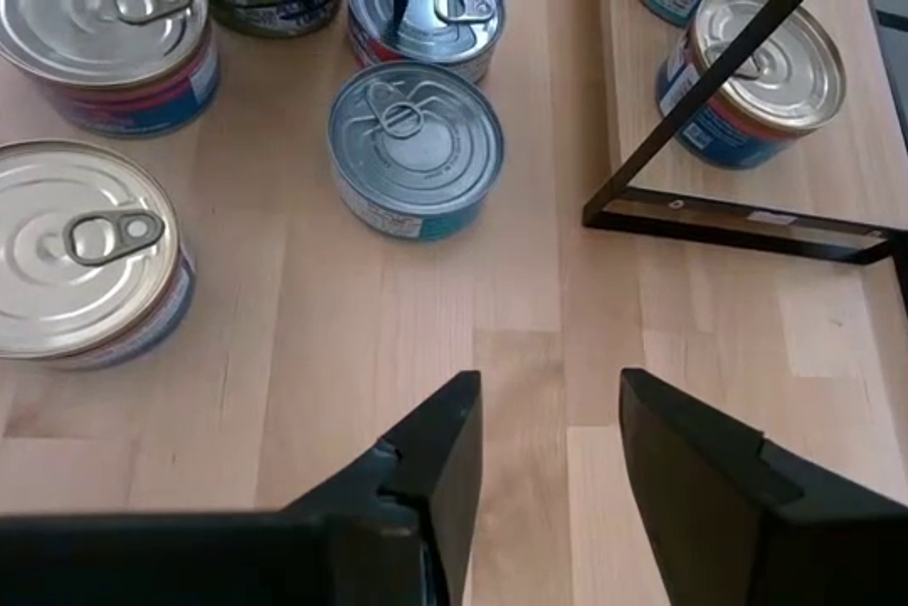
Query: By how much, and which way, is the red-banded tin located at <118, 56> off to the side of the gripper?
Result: left: 6.8 inches
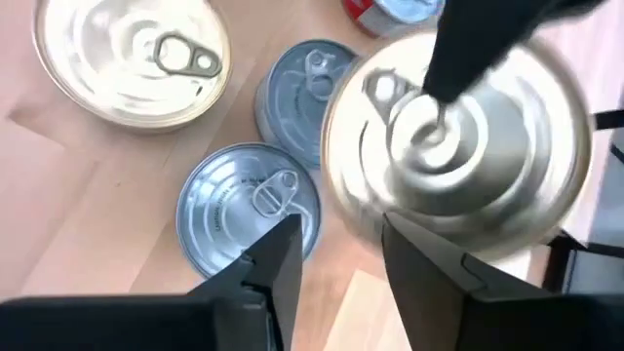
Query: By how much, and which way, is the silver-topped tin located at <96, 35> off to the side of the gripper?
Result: left: 4.4 inches
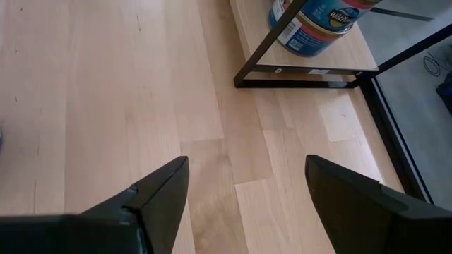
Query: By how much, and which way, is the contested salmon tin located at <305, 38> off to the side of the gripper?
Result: right: 2.8 inches
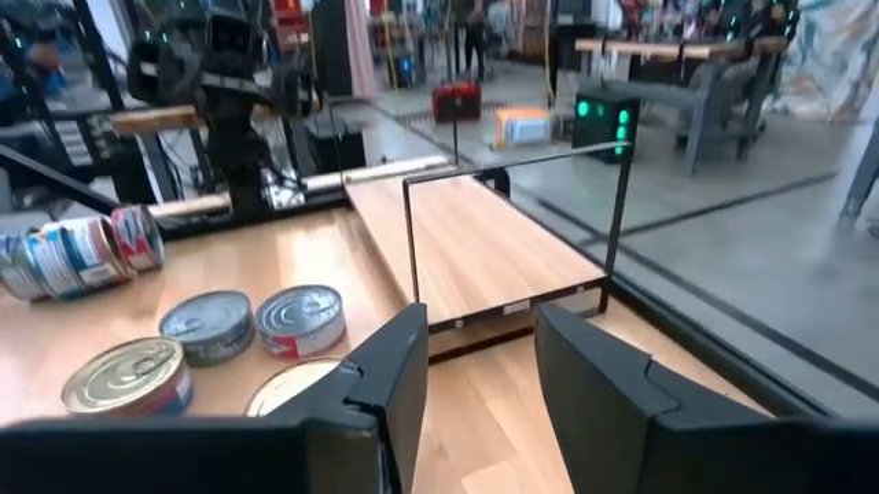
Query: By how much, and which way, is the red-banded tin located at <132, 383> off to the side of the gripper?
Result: left: 9.9 inches
